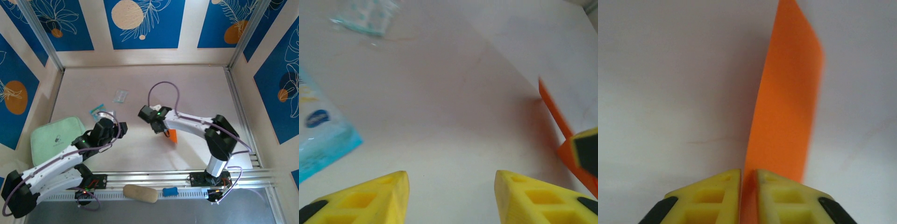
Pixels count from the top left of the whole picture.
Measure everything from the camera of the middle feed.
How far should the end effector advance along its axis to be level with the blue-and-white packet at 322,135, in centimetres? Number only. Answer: 9.0
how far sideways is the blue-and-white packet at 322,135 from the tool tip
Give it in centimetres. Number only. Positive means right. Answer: -13.4
